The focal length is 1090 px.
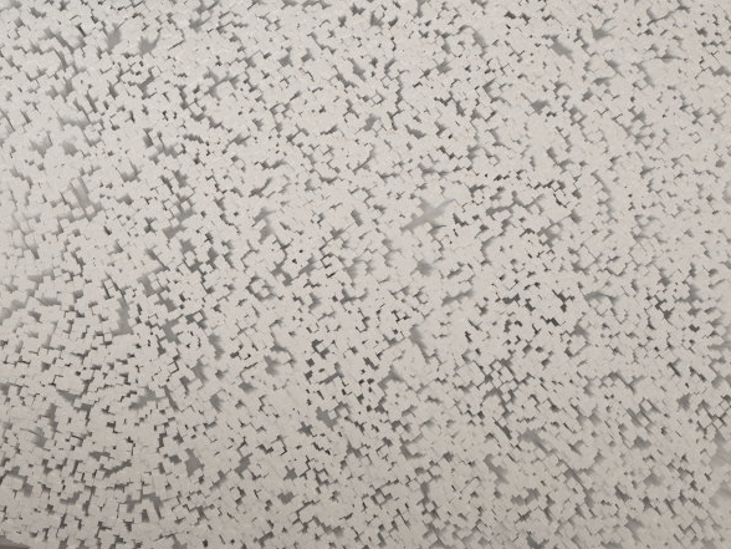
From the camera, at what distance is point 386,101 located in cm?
140

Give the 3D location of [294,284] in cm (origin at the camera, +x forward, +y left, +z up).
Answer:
(138, 9, -1)

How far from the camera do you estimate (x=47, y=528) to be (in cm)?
138

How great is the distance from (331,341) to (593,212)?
376 mm

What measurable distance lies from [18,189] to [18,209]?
25mm

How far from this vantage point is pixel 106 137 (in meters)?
1.35

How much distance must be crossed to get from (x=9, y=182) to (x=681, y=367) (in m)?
0.88

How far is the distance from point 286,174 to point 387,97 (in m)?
0.16

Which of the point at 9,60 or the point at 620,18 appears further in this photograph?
the point at 620,18

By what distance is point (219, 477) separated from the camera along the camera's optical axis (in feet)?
4.52

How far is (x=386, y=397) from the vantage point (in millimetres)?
1402

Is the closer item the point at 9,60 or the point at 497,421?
the point at 9,60

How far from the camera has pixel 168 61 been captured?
136 centimetres

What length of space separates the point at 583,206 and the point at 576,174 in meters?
0.04

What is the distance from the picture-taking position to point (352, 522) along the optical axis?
140cm

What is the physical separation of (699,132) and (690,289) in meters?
0.20

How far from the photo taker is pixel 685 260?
57.4 inches

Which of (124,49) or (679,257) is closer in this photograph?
(124,49)

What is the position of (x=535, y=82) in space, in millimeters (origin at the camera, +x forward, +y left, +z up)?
(1430, -222, 249)

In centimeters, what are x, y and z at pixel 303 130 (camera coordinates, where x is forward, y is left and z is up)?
(140, 8, 18)

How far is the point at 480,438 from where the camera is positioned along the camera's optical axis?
56.0 inches
